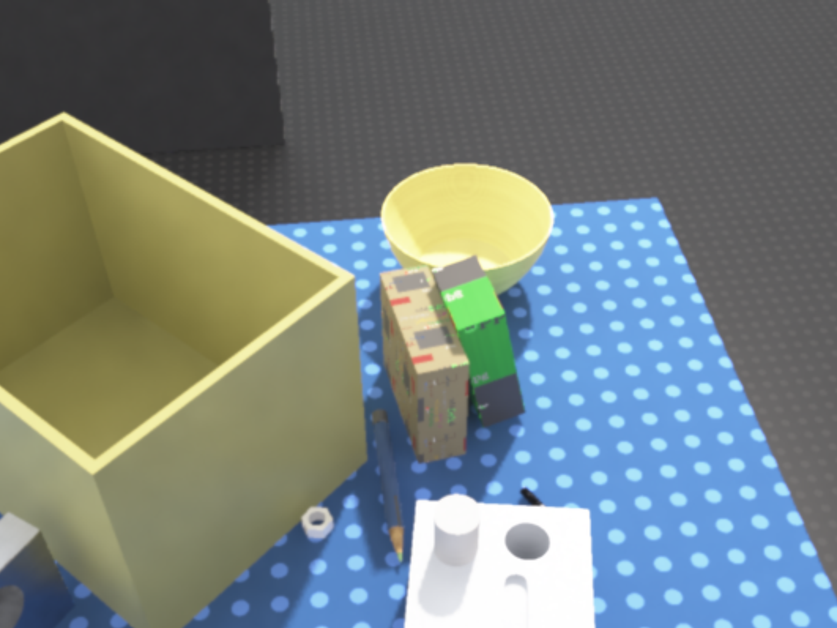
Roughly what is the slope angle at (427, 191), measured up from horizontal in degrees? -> 72
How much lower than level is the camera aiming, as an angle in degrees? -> 43
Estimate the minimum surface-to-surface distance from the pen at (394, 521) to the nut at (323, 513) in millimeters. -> 31
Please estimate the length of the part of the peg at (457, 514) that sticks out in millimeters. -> 29
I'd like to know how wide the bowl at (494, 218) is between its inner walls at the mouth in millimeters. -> 118
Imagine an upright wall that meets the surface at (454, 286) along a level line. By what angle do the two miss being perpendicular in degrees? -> 12
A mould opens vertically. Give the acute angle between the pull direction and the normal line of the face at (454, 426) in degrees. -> 90
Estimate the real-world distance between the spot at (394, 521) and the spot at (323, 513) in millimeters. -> 43
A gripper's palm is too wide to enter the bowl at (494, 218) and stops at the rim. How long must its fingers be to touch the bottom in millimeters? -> 51
